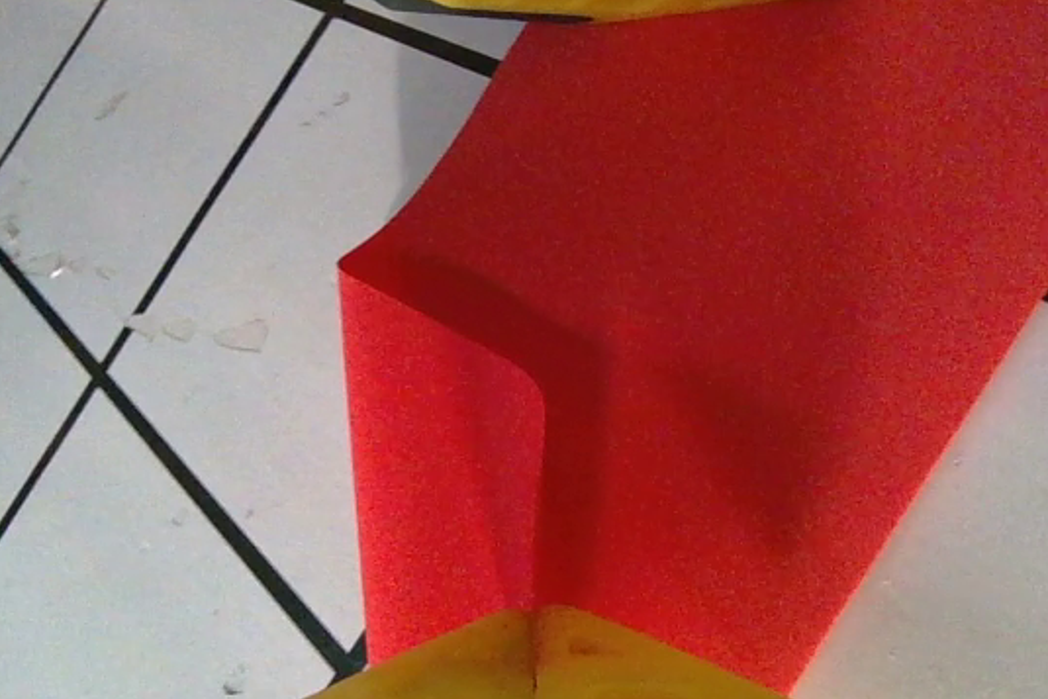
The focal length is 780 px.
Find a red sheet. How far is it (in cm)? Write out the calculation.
Location: (678, 327)
Edge pixels: (343, 288), (1043, 288)
Apparent size = 1043 - 343 = 700 px
Real size ≈ 10.5 cm
Distance from the camera = focal length × real size / apparent size = 780 × 10.5 / 700 = 11.7 cm
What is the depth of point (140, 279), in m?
0.181
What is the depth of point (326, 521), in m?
0.135
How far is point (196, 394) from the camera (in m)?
0.160
